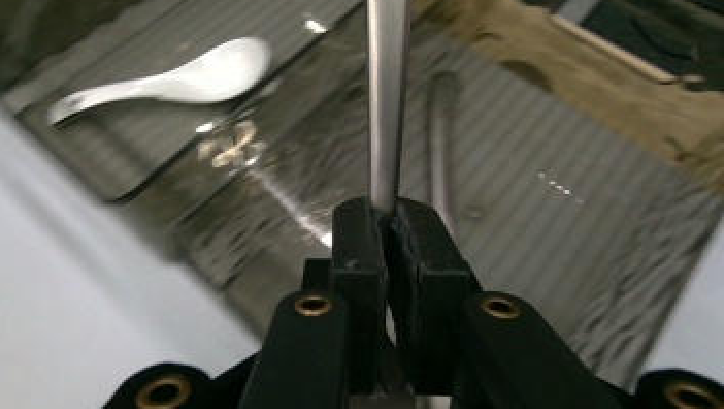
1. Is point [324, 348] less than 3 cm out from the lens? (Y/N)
N.
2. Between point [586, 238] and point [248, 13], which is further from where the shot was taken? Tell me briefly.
Of point [248, 13] and point [586, 238], the more remote from the camera is point [248, 13].
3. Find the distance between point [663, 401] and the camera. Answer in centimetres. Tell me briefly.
The distance from the camera to point [663, 401] is 5.7 cm.
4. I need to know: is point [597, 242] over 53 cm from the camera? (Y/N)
N.
